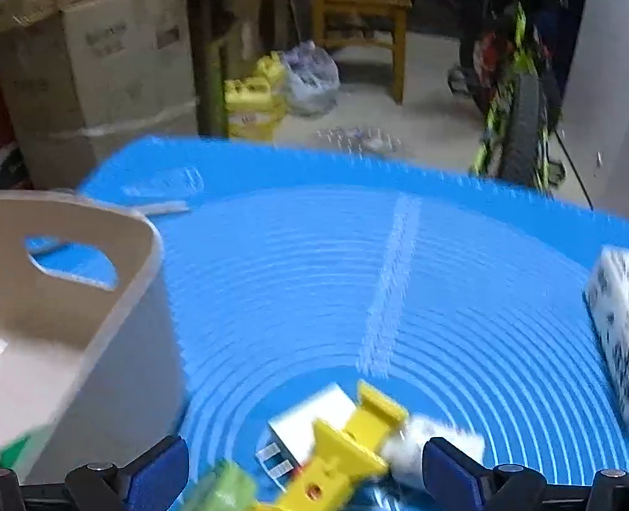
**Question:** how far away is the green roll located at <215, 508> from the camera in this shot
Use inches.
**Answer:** Roughly 7.0 inches from the viewpoint.

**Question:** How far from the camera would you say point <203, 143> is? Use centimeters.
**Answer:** It's about 53.2 centimeters away.

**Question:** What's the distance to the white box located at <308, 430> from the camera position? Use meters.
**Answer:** The white box located at <308, 430> sits about 0.230 meters away.

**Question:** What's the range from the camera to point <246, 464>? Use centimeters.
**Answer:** The camera is 23.9 centimeters from point <246, 464>.

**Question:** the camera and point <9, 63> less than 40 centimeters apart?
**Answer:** no

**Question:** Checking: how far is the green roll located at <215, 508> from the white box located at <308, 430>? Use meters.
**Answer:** About 0.068 meters, straight-line.

